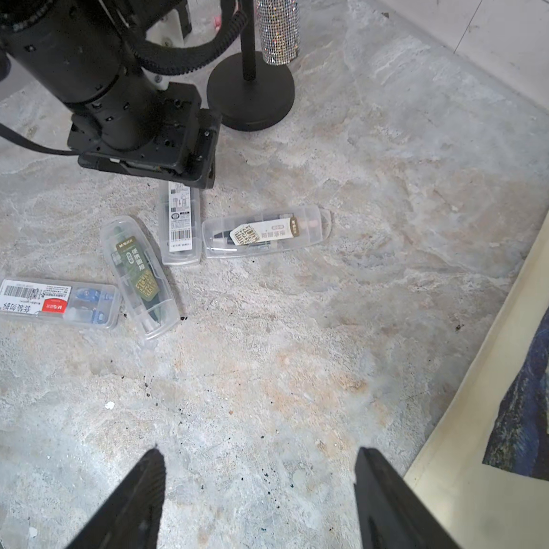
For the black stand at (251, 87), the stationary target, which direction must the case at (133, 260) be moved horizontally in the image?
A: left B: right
B
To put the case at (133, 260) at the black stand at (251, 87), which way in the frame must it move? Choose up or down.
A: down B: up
B
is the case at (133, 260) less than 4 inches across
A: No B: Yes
B
